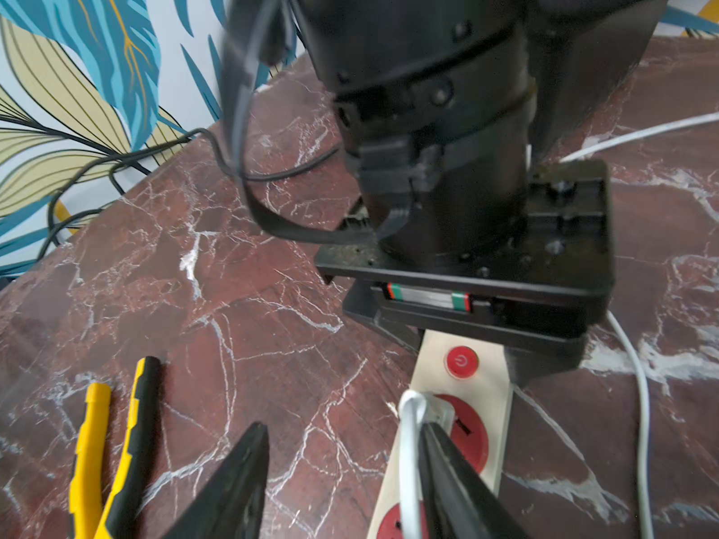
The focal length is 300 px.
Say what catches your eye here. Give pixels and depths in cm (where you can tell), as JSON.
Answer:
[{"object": "white plug", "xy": [424, 411]}, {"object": "red button", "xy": [462, 361], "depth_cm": 16.2}]

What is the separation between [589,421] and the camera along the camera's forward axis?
0.534 ft

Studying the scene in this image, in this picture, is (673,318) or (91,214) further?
(91,214)

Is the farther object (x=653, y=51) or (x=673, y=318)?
(x=653, y=51)

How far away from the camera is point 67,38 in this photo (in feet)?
1.171

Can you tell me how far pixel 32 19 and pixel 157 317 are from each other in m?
0.376

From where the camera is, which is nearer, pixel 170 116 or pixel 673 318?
pixel 673 318

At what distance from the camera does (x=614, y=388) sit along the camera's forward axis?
0.550ft

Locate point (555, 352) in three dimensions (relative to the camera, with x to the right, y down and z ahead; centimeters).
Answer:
(6.1, 2.4, 9.8)

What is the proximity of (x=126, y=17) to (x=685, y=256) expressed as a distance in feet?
2.058

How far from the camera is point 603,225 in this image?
96mm

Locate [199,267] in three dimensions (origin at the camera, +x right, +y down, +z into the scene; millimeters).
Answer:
(-163, -2, 300)

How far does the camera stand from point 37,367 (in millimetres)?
285

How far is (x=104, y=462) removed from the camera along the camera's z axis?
0.216 metres

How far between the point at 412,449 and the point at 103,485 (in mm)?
242

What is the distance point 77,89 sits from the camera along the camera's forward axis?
1.254 feet

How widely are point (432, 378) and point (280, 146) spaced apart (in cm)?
32.3

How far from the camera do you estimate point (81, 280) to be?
0.342 meters
